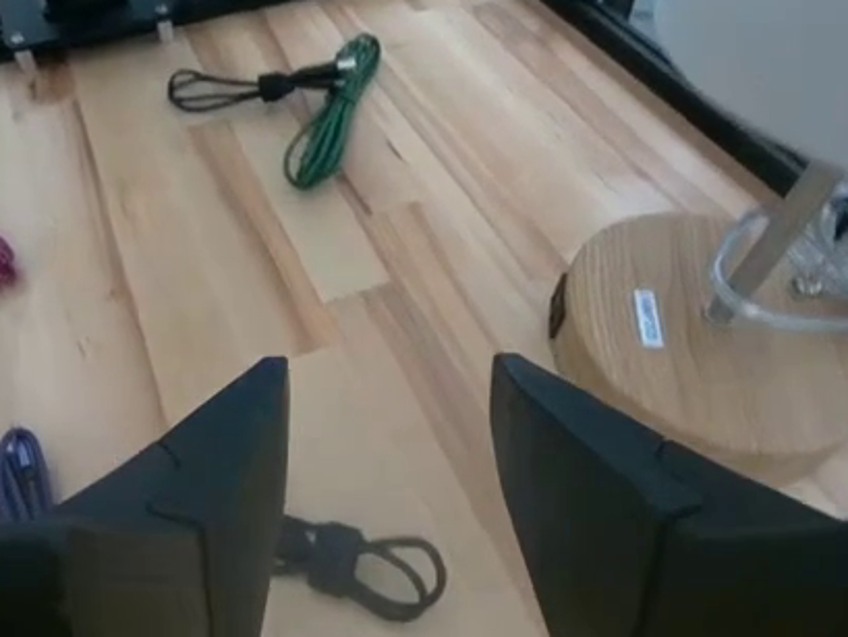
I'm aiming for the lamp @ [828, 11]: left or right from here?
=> right
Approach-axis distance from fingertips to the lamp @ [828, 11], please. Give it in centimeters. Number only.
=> 8
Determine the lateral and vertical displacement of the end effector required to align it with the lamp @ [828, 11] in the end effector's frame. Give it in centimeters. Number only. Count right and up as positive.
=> 11, 6
